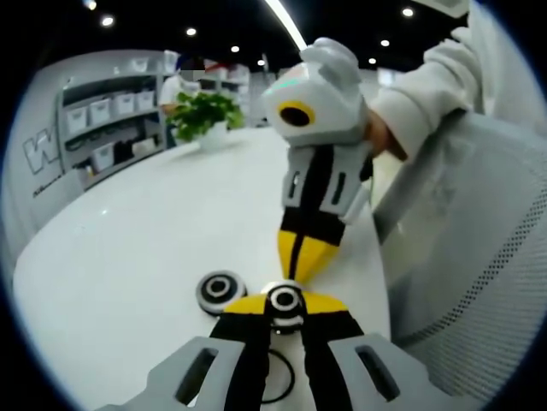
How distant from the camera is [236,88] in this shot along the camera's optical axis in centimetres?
347.9

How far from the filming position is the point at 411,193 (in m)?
0.20

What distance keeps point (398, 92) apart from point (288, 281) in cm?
24.1

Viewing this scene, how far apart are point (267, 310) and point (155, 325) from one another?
4.39 inches

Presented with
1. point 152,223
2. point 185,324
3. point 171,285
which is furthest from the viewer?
point 152,223

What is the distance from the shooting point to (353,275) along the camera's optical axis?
0.523ft

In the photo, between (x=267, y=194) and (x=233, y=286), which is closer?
(x=233, y=286)

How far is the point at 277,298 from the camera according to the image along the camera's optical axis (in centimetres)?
12.3

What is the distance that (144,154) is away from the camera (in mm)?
1778

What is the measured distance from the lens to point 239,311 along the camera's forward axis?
0.293ft

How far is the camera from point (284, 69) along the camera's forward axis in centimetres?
403.2

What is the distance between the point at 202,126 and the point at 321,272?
0.74 m

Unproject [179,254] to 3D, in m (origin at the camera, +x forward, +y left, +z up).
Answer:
(0.193, 0.123, -0.054)

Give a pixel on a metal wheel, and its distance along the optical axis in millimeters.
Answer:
[285,300], 125 millimeters

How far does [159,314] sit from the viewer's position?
120 mm

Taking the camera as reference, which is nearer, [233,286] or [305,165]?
[233,286]

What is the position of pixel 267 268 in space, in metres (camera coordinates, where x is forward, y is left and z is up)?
(0.176, 0.013, -0.058)

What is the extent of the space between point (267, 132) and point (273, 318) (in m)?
1.31
